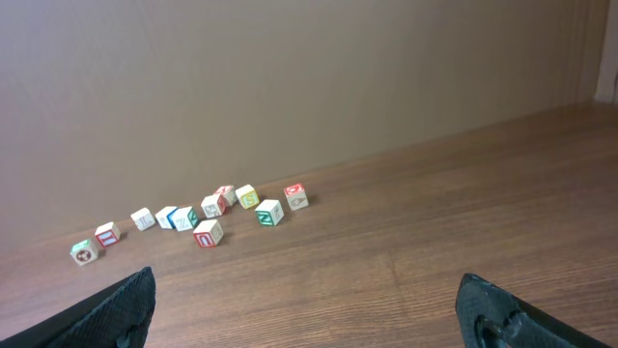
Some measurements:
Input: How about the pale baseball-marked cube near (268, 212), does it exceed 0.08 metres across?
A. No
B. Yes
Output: A
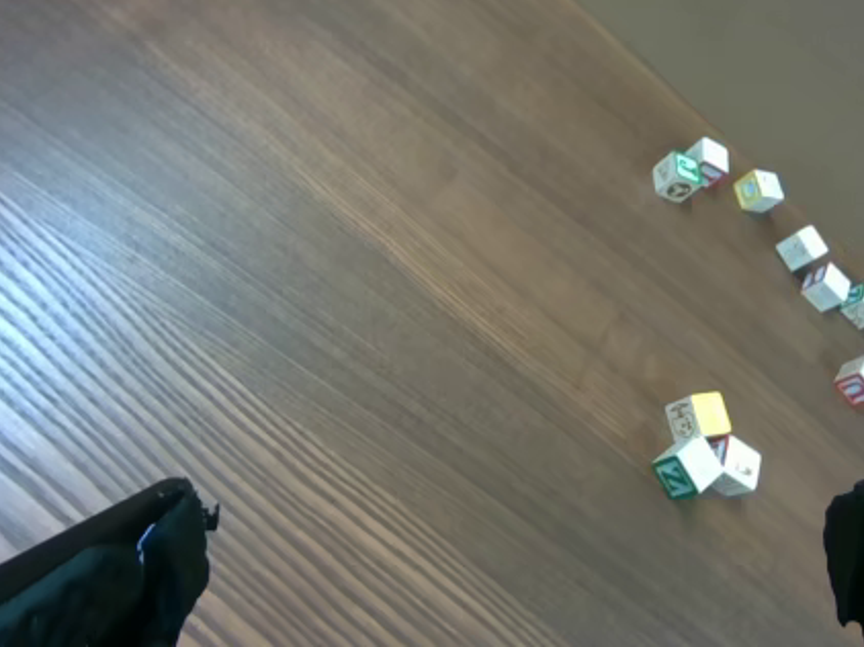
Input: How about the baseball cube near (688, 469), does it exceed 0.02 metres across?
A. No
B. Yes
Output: B
